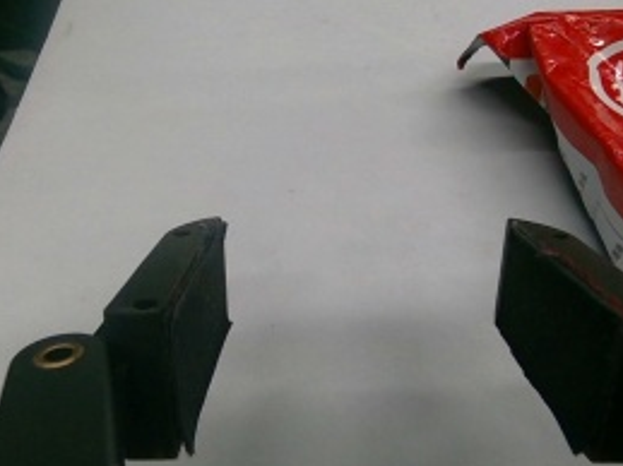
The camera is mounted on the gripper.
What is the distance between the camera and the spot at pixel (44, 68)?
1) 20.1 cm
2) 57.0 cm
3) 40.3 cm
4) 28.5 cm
1

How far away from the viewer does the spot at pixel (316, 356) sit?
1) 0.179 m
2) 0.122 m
2

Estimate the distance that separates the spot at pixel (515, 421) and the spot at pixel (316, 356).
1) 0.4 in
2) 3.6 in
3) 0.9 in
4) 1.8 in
4

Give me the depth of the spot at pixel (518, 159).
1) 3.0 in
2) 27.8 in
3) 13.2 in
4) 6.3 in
4

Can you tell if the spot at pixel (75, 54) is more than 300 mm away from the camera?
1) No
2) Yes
1

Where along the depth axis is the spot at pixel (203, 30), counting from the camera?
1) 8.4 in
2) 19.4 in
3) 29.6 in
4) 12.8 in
1

